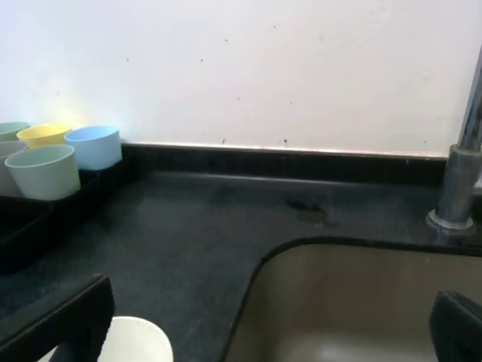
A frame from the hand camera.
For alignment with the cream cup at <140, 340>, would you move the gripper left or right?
Left, I think.
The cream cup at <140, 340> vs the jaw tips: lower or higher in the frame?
In the frame, the cream cup at <140, 340> appears lower than the jaw tips.
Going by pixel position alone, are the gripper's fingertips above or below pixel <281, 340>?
The gripper's fingertips appear above pixel <281, 340> in the image.
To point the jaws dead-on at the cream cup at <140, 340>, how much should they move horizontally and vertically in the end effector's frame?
It's 0.075 m left and 0.088 m down.
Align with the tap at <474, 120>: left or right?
My answer: right.
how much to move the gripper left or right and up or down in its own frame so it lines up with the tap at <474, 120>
You'd move 0.214 m right and 0.030 m down.
